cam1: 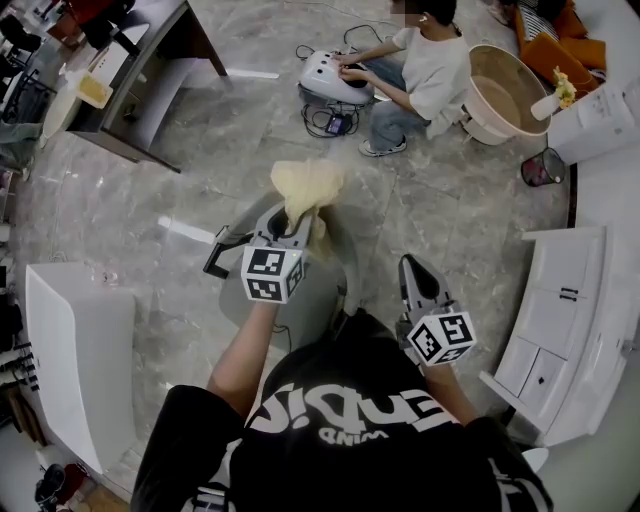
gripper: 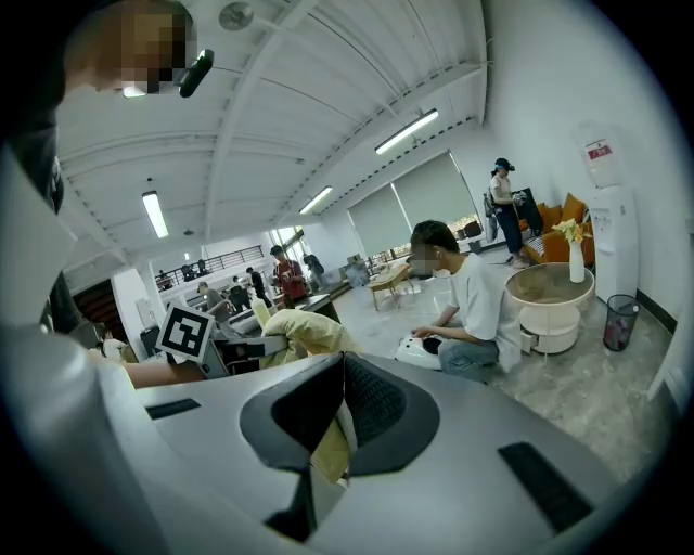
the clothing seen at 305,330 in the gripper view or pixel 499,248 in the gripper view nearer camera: the clothing seen at 305,330 in the gripper view
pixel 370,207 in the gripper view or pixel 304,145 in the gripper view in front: pixel 304,145 in the gripper view
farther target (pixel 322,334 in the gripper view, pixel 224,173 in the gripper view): pixel 224,173 in the gripper view
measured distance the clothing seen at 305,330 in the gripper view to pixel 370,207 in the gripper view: 4.73 metres
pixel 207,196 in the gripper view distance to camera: 1.90 metres
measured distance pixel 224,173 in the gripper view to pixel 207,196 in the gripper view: 0.44 metres
